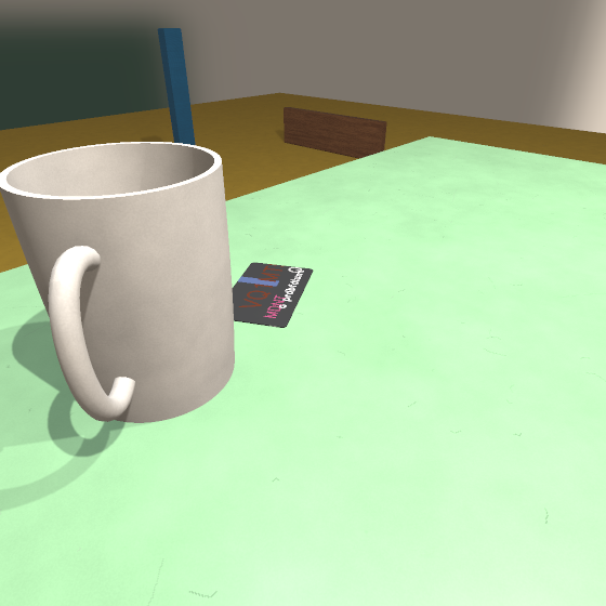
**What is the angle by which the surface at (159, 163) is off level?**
90°

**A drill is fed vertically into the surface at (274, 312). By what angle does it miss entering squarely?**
0°

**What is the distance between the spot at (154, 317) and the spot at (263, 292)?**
146 millimeters

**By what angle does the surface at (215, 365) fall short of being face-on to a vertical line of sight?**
87°

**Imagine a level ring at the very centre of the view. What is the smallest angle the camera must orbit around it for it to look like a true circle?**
58°

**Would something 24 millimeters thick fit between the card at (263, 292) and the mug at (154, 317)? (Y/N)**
N

